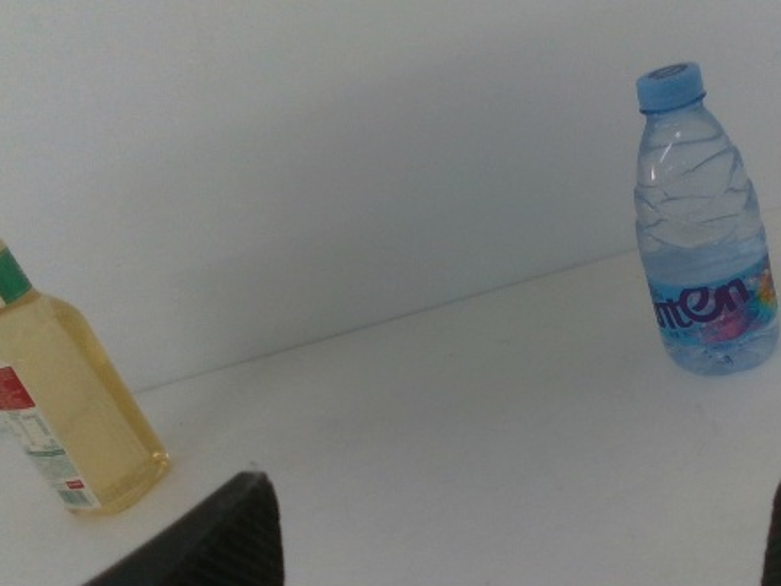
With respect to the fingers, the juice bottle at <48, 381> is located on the left.
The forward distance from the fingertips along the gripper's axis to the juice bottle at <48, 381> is 0.334 metres.
